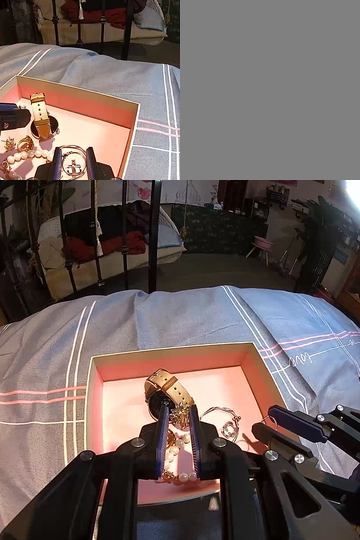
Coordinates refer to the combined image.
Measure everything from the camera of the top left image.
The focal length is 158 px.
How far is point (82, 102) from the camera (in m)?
0.22
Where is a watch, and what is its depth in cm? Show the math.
Position in the image: (42, 120)
Edges: (35, 93), (45, 139)
Size in the image = √((45 - 35)² + (139 - 93)²) = 47 px
True size ≈ 5.8 cm
Distance from the camera = focal length × true size / size in the image = 158 × 5.8 / 47 = 19.5 cm
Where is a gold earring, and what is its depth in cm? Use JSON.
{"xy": [10, 143], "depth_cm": 20.1}
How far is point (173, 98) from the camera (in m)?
0.25
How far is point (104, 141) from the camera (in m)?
0.21
